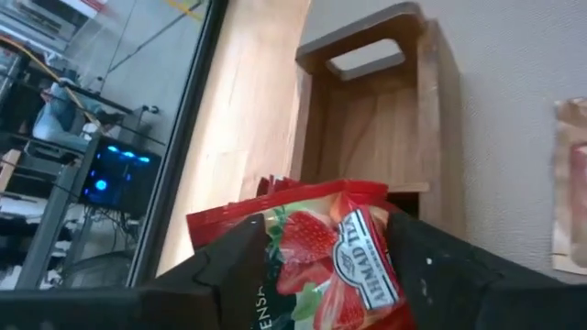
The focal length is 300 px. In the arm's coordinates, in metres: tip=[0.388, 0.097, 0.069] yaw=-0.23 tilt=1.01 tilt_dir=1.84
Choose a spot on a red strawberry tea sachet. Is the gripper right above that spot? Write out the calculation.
Red strawberry tea sachet: at (331, 289)
Where the gripper would land: (323, 219)
Gap right in the image ≈ 0.005 m
Gap up in the image ≈ -0.025 m
Image right, in the arm's axes = (cos(yaw), sin(yaw)) = (cos(-0.23), sin(-0.23)) = (0.974, -0.228)
Image up, in the arm's axes = (-sin(yaw), cos(yaw)) = (0.228, 0.974)
Move = gap right * image right + gap up * image up = 0.005 * (0.974, -0.228) + (-0.025) * (0.228, 0.974) = (-0.001, -0.025) m
Target = tip + move = (0.388, 0.097) + (-0.001, -0.025) = (0.387, 0.072) m
Length of the move = sqrt((-0.001)^2 + (-0.025)^2) = 0.025 m
Lined up (within 0.02 m)? 0.025 >= 0.02, so no
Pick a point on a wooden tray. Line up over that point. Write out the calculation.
Wooden tray: at (380, 131)
Where the gripper would land: (323, 219)
Gap right in the image ≈ 0.004 m
Gap up in the image ≈ 0.073 m
Image right, in the arm's axes = (cos(yaw), sin(yaw)) = (cos(-0.23), sin(-0.23)) = (0.974, -0.228)
Image up, in the arm's axes = (-sin(yaw), cos(yaw)) = (0.228, 0.974)
Move = gap right * image right + gap up * image up = 0.004 * (0.974, -0.228) + 0.073 * (0.228, 0.974) = (0.021, 0.070) m
Target = tip + move = (0.388, 0.097) + (0.021, 0.070) = (0.409, 0.167) m
Length of the move = sqrt(0.021^2 + 0.070^2) = 0.073 m
Lined up before moving (within 0.02 m)? 0.073 >= 0.02, so no
